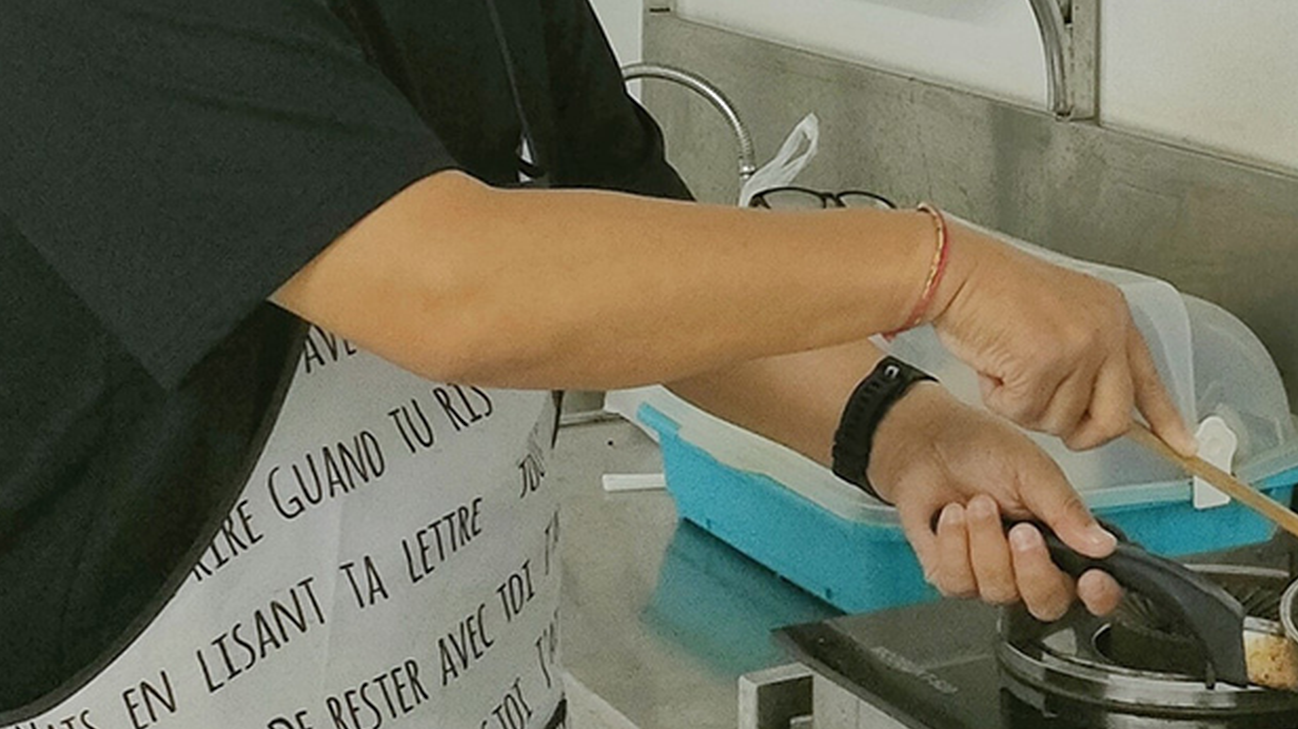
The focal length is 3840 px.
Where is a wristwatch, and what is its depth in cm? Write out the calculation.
Location: (871, 418)
Edges: (841, 479), (898, 361)
Size in pixels = sqrt((898 - 841)^2 + (479 - 361)^2) = 131 px
Actual size ≈ 6.9 cm
Distance = focal length * actual size / size in pixels = 3840 * 6.9 / 131 = 202.3 cm
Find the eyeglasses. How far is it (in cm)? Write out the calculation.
Location: (814, 199)
Edges: (749, 196), (896, 205)
Size in pixels = sqrt((896 - 749)^2 + (205 - 196)^2) = 147 px
Actual size ≈ 10.7 cm
Distance = focal length * actual size / size in pixels = 3840 * 10.7 / 147 = 279.5 cm
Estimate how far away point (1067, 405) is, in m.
1.759
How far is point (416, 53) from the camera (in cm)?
191.6
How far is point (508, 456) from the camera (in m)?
1.962
